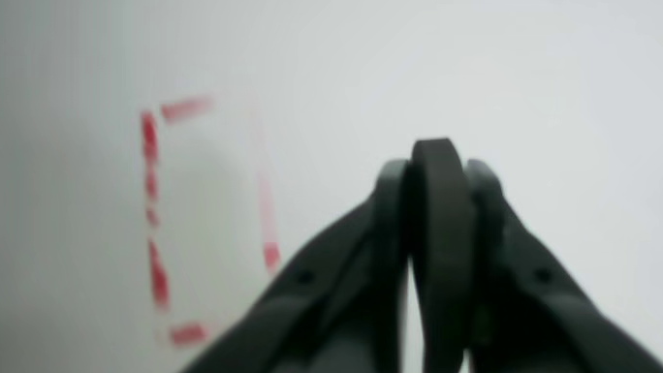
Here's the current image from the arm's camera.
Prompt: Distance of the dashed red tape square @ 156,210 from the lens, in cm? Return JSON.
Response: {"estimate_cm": 39.8}

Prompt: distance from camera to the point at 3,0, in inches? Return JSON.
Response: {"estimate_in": 21.9}

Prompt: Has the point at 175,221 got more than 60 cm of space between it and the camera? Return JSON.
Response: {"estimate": false}

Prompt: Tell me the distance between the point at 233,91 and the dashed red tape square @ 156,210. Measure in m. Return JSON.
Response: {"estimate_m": 0.101}

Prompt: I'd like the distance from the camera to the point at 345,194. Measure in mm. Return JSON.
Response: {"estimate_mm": 343}

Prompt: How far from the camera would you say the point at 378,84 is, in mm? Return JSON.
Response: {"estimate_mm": 365}

